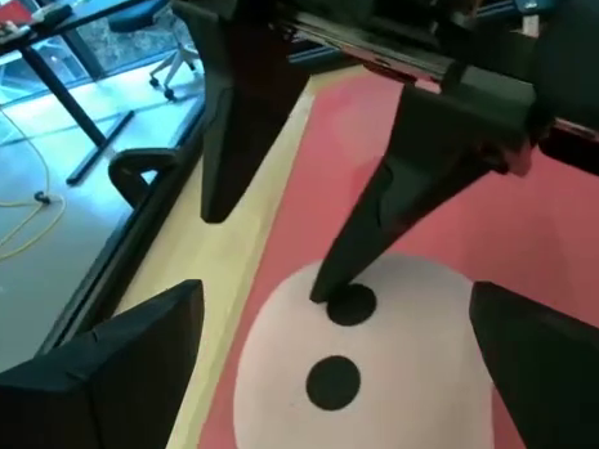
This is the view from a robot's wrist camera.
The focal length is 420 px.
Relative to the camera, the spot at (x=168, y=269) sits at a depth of 307 millimeters.
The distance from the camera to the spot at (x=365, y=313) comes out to 131 millimeters.
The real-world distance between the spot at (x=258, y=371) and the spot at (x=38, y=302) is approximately 1831 millimeters.
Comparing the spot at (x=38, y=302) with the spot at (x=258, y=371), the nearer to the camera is the spot at (x=258, y=371).
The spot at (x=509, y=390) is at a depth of 90 millimeters.
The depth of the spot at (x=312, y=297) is 137 millimeters.
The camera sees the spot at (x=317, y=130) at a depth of 368 millimeters.
